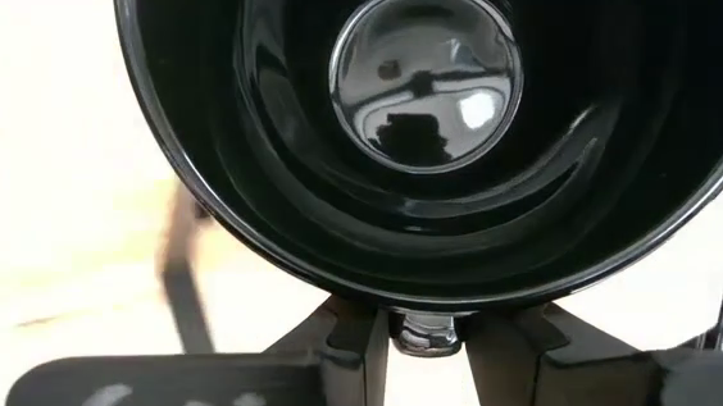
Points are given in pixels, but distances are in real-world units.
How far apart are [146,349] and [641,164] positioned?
0.36 metres

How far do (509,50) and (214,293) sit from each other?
29.6 centimetres

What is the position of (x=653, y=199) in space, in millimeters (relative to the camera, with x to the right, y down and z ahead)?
(57, -1, 78)

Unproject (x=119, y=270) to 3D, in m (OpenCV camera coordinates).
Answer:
(-0.177, 0.050, 0.313)

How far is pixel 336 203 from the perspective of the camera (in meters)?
0.12

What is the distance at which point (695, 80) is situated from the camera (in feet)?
0.27

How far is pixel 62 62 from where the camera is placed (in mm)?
263

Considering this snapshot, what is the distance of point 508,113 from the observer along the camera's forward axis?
0.451 ft

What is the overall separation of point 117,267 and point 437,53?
28.4 centimetres

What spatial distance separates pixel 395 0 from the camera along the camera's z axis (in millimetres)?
136

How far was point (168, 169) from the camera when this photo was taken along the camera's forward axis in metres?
0.30

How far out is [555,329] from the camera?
0.207 feet

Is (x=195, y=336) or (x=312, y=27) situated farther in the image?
(x=195, y=336)

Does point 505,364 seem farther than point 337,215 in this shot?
No

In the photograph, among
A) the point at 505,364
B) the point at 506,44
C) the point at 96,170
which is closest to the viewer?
the point at 505,364

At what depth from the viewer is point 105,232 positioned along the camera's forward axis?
302 millimetres

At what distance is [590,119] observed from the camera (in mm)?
111

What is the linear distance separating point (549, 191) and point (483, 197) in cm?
1.8

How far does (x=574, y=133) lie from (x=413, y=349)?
0.07 m

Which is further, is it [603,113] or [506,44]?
[506,44]

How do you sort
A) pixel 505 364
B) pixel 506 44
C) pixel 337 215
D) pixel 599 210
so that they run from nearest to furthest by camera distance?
pixel 505 364 < pixel 599 210 < pixel 337 215 < pixel 506 44

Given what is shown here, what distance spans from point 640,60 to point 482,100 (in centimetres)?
4.9

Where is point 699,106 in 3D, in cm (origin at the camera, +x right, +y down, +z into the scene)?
(6.9, -2.0, 8.0)
